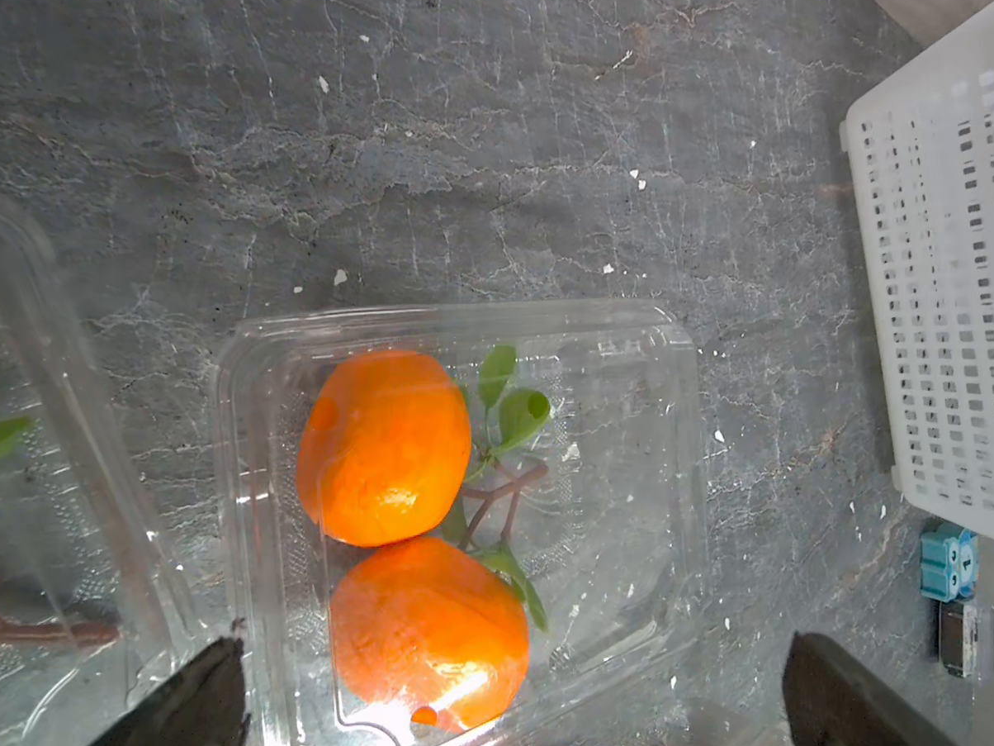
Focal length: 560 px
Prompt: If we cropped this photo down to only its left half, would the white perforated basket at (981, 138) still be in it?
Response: no

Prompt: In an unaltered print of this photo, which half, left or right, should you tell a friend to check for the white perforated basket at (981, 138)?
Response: right

